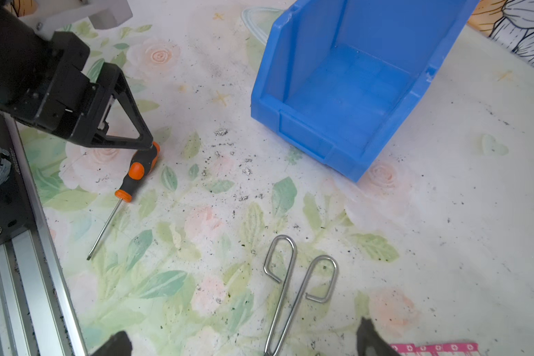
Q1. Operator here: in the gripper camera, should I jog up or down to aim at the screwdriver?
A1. up

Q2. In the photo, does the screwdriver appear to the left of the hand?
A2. yes

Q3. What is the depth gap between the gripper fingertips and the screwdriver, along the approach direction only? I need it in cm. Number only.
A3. 21.7

